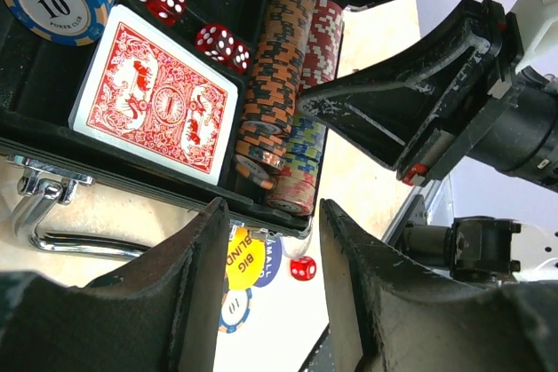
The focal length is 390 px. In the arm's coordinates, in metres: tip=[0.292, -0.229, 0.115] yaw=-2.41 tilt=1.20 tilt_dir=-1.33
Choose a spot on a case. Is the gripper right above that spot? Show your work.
Case: at (9, 70)
Going straight down, the gripper lands at: (157, 205)
Gap right in the image: about -0.067 m
Gap up in the image: about 0.057 m
Image right, in the arm's axes = (cos(yaw), sin(yaw)) = (cos(-2.41), sin(-2.41)) = (-0.744, -0.668)
Image up, in the arm's axes = (-sin(yaw), cos(yaw)) = (0.668, -0.744)
Move = gap right * image right + gap up * image up = -0.067 * (-0.744, -0.668) + 0.057 * (0.668, -0.744) = (0.088, 0.002) m
New position = tip + move = (0.292, -0.229) + (0.088, 0.002) = (0.380, -0.227) m
Distance to move = sqrt(0.088^2 + 0.002^2) = 0.088 m
Lined up (within 0.02 m)? 0.088 >= 0.02, so no
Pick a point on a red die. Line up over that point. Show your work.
Red die: at (166, 3)
Going straight down, the gripper lands at: (157, 205)
Gap right in the image: about -0.003 m
Gap up in the image: about 0.106 m
Image right, in the arm's axes = (cos(yaw), sin(yaw)) = (cos(-2.41), sin(-2.41)) = (-0.744, -0.668)
Image up, in the arm's axes = (-sin(yaw), cos(yaw)) = (0.668, -0.744)
Move = gap right * image right + gap up * image up = -0.003 * (-0.744, -0.668) + 0.106 * (0.668, -0.744) = (0.073, -0.077) m
New position = tip + move = (0.292, -0.229) + (0.073, -0.077) = (0.365, -0.306) m
Distance to move = sqrt(0.073^2 + (-0.077)^2) = 0.106 m
Lined up before moving (within 0.02 m)? 0.106 >= 0.02, so no
